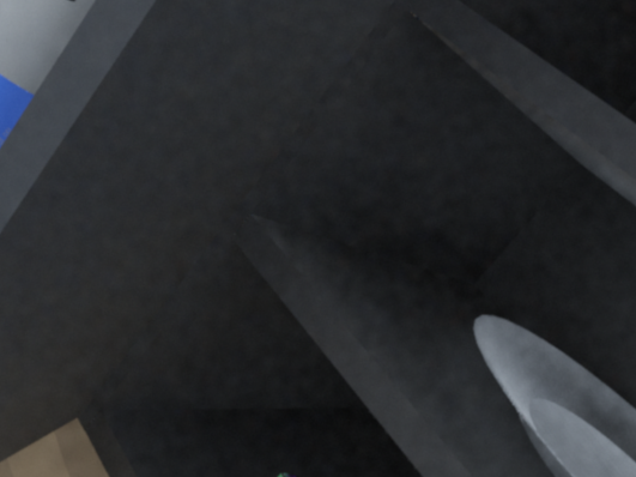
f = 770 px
Query: How far is pixel (77, 393) from me, looking through this camera?
Result: 39.5 cm.
Query: Quick one: pixel (618, 101) nearer the lens than pixel (506, 55)?
Result: No.
Query: Which of the two, pixel (29, 219) or pixel (591, 212), is further from the camera?
Result: Pixel (591, 212).
